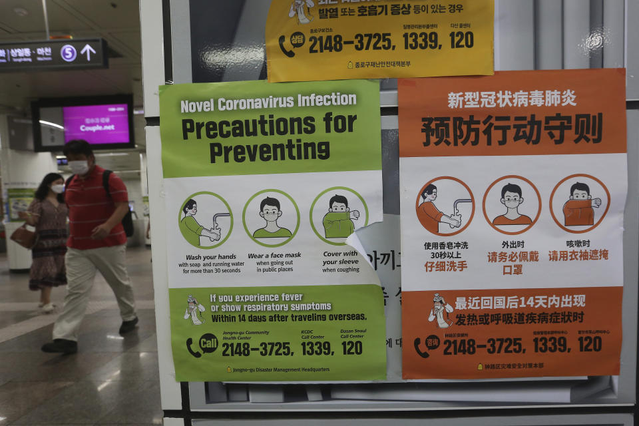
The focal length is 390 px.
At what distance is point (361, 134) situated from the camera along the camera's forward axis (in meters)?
1.19

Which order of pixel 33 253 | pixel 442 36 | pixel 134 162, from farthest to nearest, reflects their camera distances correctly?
pixel 134 162, pixel 33 253, pixel 442 36

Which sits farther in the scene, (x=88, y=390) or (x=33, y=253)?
(x=33, y=253)

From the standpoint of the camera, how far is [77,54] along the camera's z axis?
157 inches

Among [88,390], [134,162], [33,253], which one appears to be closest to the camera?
[88,390]

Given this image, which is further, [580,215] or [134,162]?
[134,162]

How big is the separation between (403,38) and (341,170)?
1.44ft

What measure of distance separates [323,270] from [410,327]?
32cm

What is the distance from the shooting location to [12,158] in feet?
29.6

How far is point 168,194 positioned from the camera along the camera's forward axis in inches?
48.4

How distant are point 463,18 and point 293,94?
1.82 ft

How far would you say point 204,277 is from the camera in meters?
1.23

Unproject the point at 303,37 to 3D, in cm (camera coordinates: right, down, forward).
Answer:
(-5, -53, 120)

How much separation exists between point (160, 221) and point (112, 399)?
7.57 ft

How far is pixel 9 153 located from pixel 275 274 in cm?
1053

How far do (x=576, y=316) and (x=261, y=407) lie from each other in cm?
101

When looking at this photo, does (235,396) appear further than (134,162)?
No

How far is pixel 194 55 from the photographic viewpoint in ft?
4.00

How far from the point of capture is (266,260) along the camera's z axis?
122 centimetres

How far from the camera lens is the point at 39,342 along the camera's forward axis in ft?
13.6

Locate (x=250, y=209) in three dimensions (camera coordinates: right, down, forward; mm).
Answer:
(-213, -11, 1215)

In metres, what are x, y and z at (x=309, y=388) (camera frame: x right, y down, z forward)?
(-0.03, 0.58, 1.30)

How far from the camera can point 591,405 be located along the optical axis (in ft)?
4.00
